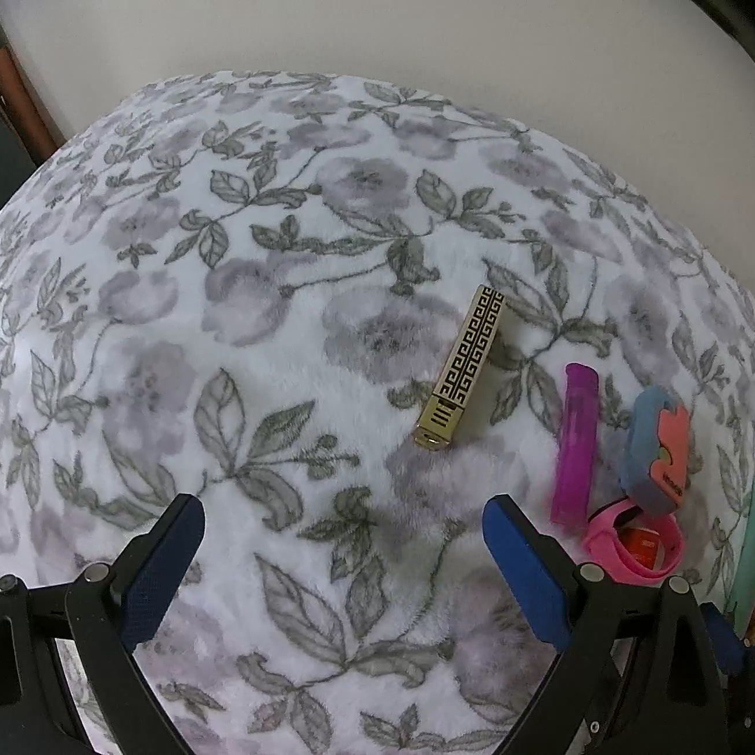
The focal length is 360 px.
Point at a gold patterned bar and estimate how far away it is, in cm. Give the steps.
Pixel: (462, 377)
Edge pixels: (445, 361), (479, 376)
Size in the image = sqrt((479 - 445)^2 + (376 - 361)^2) = 37 px
Real size ≈ 1.6 cm
Depth = focal length * real size / size in the image = 360 * 1.6 / 37 = 15.6 cm
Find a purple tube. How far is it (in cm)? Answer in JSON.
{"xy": [575, 442], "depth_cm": 13.9}
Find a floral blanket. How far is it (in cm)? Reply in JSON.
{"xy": [250, 359], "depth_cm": 16.9}
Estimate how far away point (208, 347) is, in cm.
17.3
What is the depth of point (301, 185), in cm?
20.8
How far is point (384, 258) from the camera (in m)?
0.18
